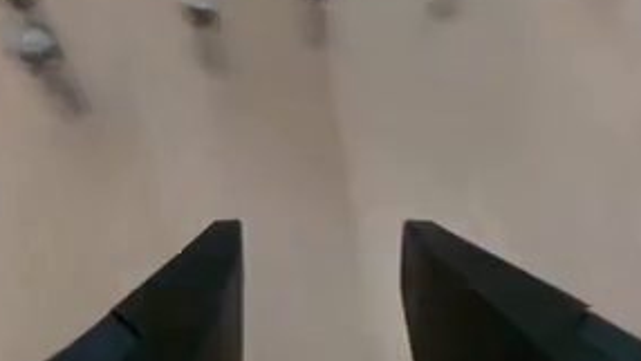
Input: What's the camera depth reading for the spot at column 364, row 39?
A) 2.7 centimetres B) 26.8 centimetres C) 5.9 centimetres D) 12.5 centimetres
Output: B) 26.8 centimetres
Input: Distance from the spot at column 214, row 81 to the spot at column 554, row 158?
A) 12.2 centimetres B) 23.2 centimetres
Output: A) 12.2 centimetres
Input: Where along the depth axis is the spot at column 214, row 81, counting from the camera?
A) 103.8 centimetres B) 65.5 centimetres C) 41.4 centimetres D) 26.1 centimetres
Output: D) 26.1 centimetres
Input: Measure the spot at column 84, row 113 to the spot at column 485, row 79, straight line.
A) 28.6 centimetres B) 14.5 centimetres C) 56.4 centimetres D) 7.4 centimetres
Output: B) 14.5 centimetres
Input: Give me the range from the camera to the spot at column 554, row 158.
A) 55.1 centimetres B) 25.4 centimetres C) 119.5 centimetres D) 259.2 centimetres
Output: B) 25.4 centimetres
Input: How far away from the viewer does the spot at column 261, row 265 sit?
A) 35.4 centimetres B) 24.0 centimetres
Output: B) 24.0 centimetres
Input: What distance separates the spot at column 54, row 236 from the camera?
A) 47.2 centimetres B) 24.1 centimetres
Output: B) 24.1 centimetres
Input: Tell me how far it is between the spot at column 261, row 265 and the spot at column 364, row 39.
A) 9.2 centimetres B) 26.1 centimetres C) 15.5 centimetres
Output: A) 9.2 centimetres
